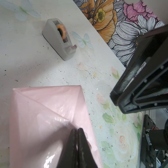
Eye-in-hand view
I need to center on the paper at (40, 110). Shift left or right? Left
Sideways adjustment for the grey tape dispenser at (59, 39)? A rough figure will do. Left by 5 centimeters
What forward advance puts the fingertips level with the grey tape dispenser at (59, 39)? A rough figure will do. About 25 centimeters
